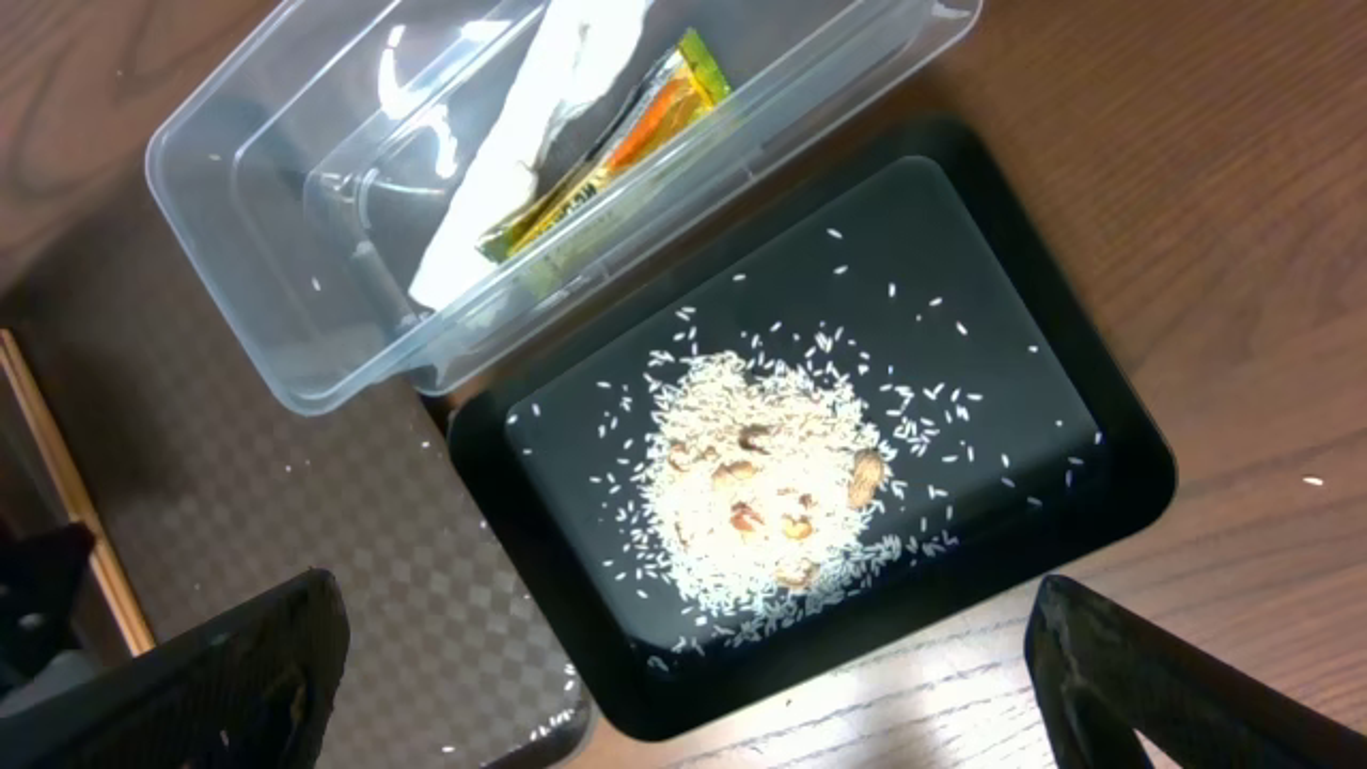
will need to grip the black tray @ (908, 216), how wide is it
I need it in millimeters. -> 200 millimeters
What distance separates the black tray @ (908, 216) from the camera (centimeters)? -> 30.6 centimeters
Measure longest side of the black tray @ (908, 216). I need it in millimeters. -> 283 millimeters
